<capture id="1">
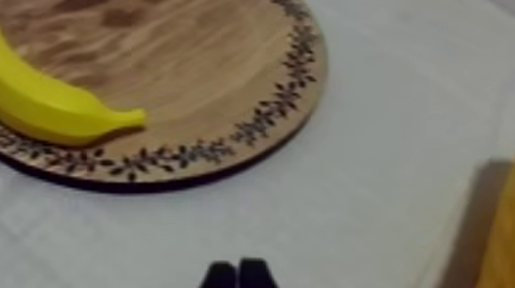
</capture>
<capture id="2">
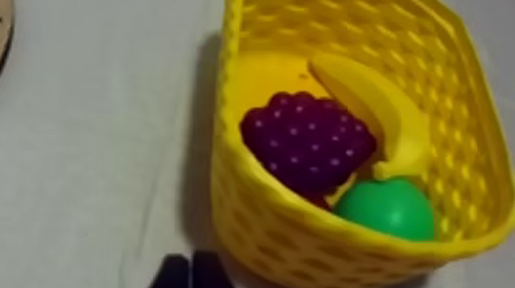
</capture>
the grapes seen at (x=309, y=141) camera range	314 mm
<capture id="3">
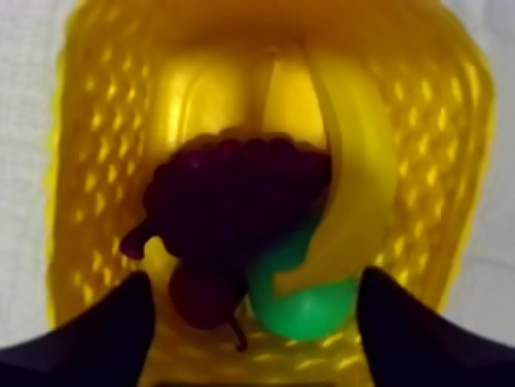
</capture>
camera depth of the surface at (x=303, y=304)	202 mm
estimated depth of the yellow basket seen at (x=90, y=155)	164 mm
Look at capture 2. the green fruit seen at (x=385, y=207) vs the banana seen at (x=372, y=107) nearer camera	The green fruit
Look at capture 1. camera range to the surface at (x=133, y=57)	377 mm
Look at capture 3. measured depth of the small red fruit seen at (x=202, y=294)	225 mm
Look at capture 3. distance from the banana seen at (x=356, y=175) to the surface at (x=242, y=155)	61 mm
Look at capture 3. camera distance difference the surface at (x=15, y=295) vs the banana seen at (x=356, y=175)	43 mm
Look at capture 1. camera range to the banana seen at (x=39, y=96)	288 mm
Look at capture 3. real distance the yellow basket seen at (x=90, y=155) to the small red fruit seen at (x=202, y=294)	105 mm
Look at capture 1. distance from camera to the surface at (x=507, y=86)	469 mm
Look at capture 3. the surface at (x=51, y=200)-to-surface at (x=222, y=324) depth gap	99 mm
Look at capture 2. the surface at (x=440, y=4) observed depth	347 mm
